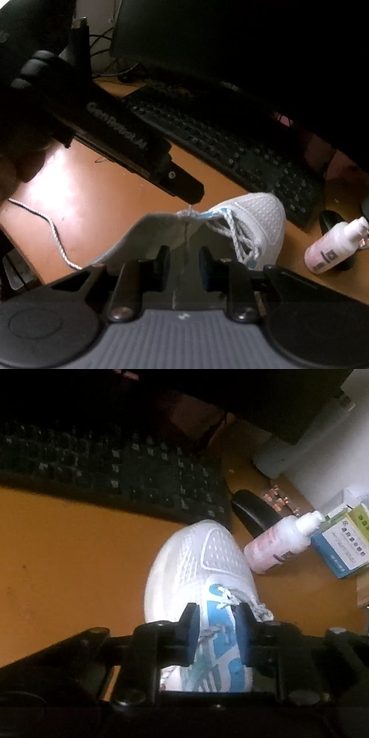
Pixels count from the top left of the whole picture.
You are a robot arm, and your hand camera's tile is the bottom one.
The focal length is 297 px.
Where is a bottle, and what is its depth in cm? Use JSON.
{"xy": [275, 542], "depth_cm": 33.4}
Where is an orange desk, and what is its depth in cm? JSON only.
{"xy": [18, 555], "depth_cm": 19.2}
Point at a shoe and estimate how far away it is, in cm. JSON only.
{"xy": [200, 563], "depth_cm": 23.1}
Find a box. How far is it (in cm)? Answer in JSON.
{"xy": [354, 539], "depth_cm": 46.4}
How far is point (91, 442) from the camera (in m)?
0.264
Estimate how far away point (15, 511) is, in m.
0.206
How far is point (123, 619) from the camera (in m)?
0.228
